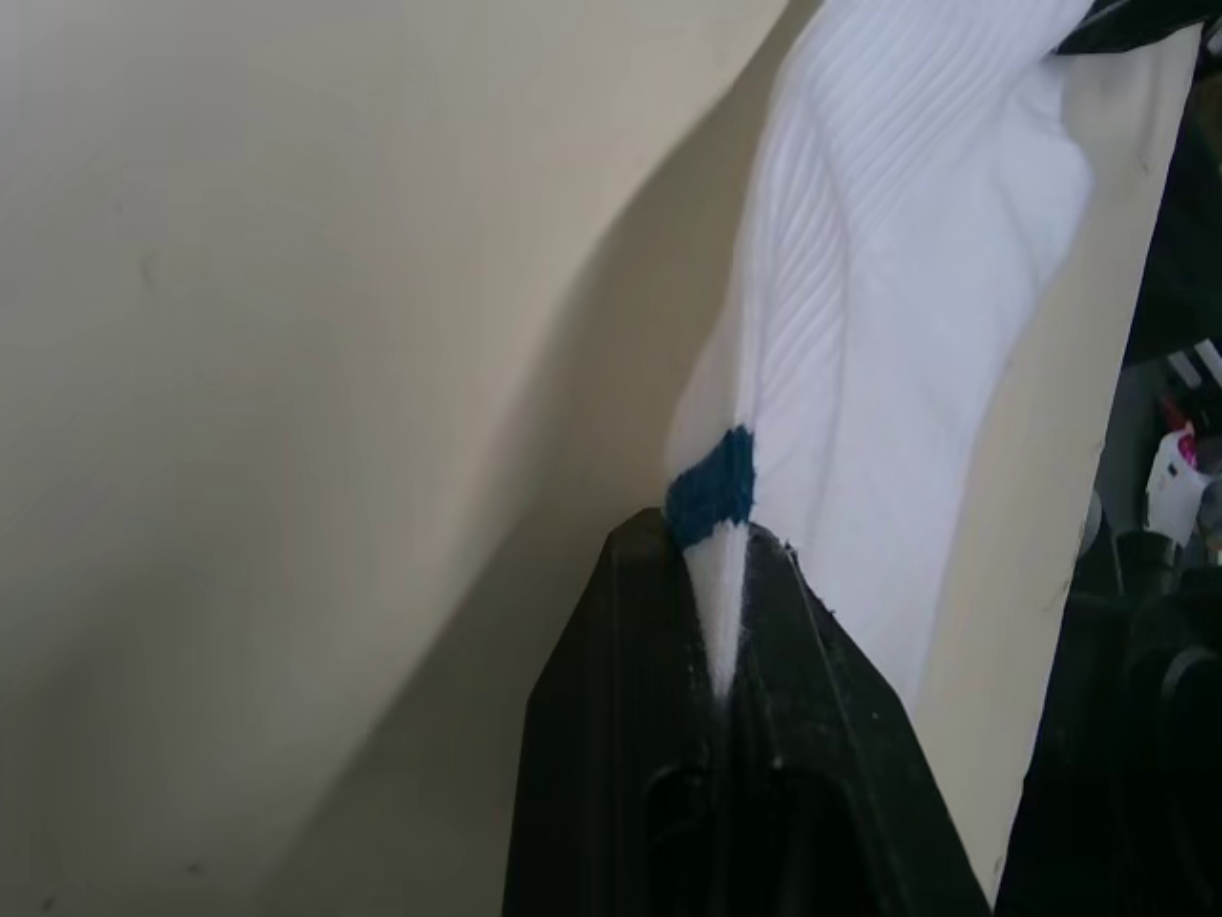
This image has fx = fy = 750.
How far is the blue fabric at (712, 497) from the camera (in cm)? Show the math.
True size ≈ 1.1 cm
Edge pixels: (673, 533), (751, 463)
Apparent size = √((751 - 673)² + (533 - 463)²) = 105 px
Distance from the camera = focal length · true size / apparent size = 750 · 1.1 / 105 = 7.9 cm
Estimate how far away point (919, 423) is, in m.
0.125
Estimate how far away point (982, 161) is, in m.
0.147
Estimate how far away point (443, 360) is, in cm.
9.0
